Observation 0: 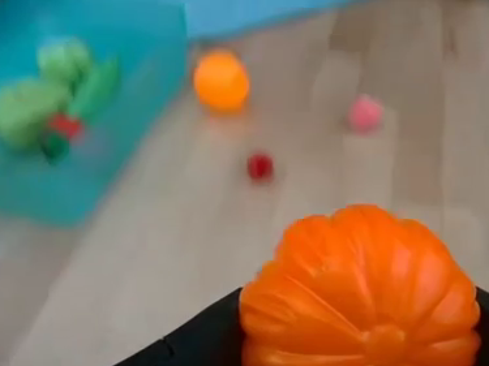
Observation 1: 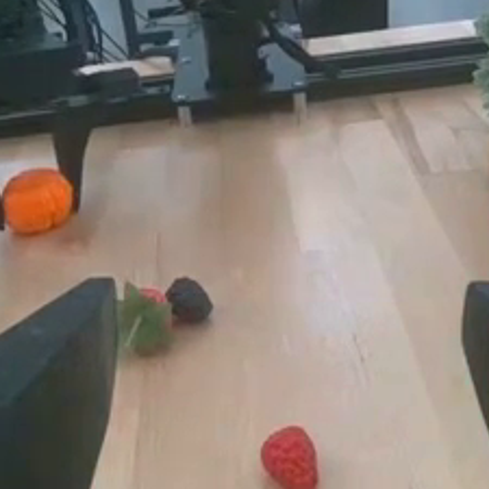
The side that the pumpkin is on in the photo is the left.
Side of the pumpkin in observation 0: right.
